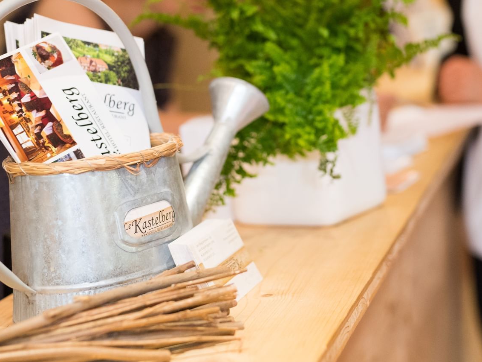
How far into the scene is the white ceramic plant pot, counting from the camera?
135 centimeters.
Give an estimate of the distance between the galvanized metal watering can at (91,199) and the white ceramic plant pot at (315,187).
39 centimeters.
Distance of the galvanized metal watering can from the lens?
102 centimeters.
